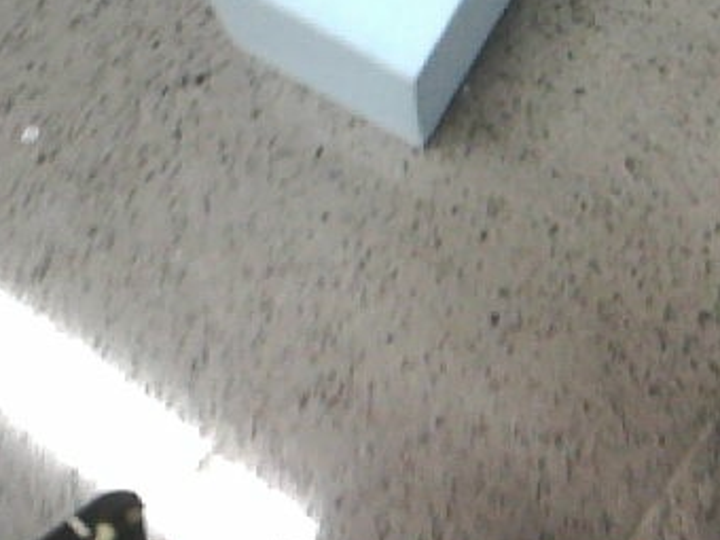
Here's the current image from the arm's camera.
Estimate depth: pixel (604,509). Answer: About 0.265 m.
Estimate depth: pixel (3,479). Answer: About 0.279 m.
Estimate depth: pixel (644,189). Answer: About 0.278 m.
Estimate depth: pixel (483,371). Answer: About 0.273 m.
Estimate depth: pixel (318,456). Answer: About 0.273 m.
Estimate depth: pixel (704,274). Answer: About 0.273 m.
